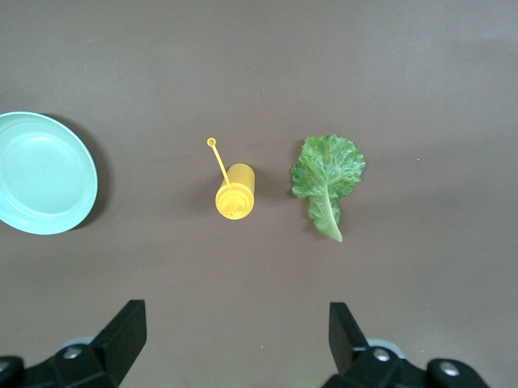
[request] Say whether the lettuce leaf is left of the gripper.
[reply] no
[request] Say whether the yellow squeeze bottle is left of the gripper.
[reply] yes
[request] How far should the end effector advance along its axis to be level with the yellow squeeze bottle? Use a full sentence.
[reply] Looking down the gripper's axis, the fingertips are behind the yellow squeeze bottle by 0.212 metres.
[request] Teleop question: on the wrist feed, do I drive up or down to aim at the lettuce leaf? Use a full sentence.
[reply] In the gripper's camera frame, the direction toward the lettuce leaf is up.
[request] In this camera frame, is the yellow squeeze bottle above or below where the gripper is pointing, i.e. should it move up or down? Use a full sentence.
[reply] In the camera picture, the jaws need to travel toward the yellow squeeze bottle by going up.
